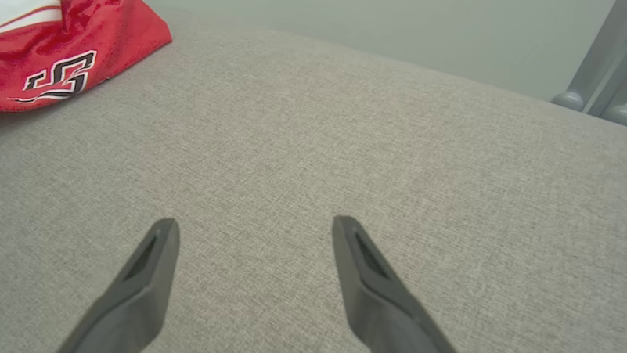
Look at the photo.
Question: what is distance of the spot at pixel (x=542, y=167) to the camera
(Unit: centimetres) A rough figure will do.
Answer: 28 centimetres

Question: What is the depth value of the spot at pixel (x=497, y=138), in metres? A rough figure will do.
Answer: 0.31 metres

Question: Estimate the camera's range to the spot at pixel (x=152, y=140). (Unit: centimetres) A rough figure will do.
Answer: 28 centimetres

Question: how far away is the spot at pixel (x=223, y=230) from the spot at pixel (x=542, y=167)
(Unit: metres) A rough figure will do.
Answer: 0.21 metres

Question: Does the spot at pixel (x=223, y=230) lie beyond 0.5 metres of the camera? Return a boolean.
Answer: false

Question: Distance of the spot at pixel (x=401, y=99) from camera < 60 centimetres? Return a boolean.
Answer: true

